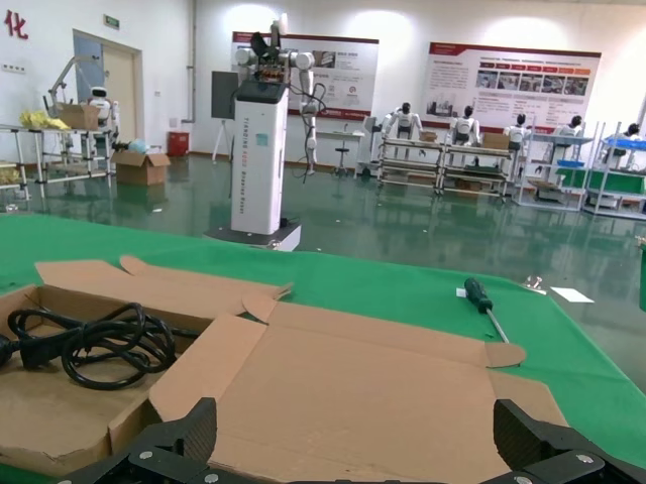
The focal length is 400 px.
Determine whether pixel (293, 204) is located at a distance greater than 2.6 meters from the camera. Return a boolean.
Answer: True
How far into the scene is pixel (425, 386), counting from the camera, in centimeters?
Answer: ~35.8 centimeters
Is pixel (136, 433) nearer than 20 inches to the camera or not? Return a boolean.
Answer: True
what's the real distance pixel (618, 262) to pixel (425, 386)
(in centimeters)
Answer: ~427.9 centimeters
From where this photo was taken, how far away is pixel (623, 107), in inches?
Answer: ~229.4 inches
